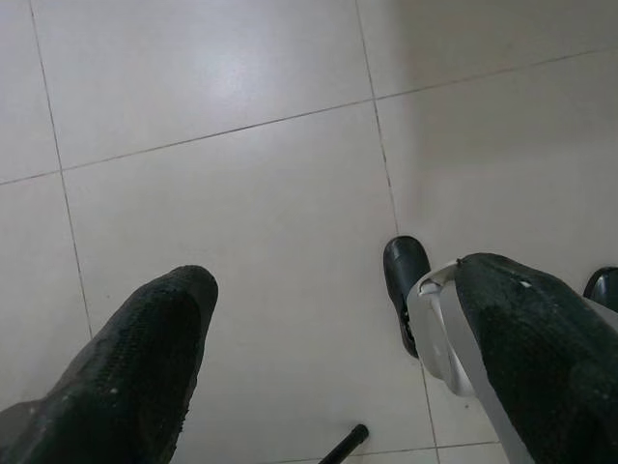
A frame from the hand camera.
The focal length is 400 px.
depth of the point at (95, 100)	70cm
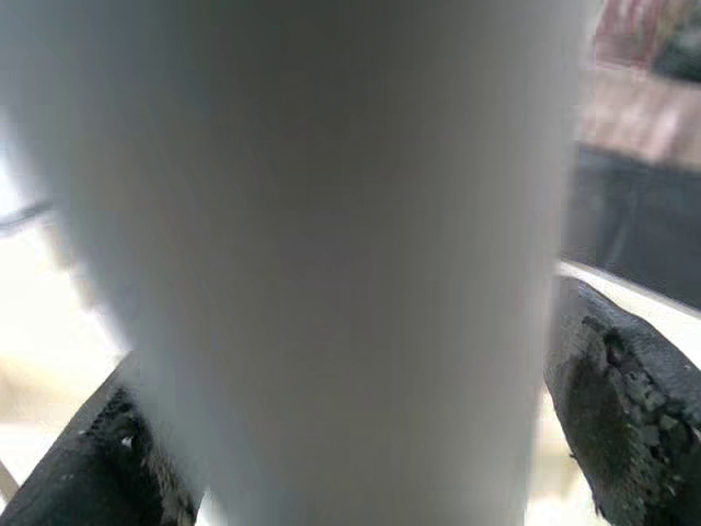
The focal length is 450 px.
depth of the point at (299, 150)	6cm
